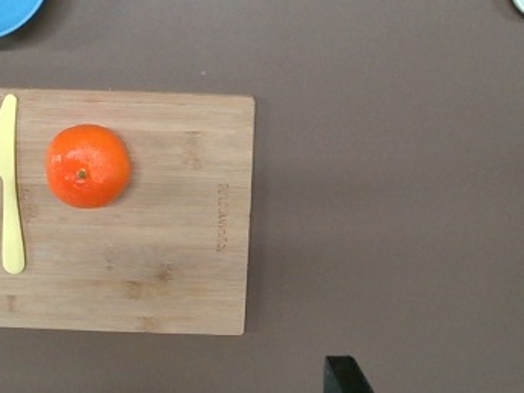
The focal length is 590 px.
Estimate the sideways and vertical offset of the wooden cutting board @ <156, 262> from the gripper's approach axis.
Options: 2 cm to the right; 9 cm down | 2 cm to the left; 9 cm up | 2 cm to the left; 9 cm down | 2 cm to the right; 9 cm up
2 cm to the left; 9 cm down
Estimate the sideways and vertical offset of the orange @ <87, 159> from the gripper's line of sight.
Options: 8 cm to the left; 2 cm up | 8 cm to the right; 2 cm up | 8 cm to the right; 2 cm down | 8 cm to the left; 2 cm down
8 cm to the left; 2 cm up
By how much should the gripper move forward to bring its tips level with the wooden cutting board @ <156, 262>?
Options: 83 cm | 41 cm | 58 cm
41 cm
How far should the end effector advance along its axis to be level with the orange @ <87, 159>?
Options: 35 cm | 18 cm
35 cm
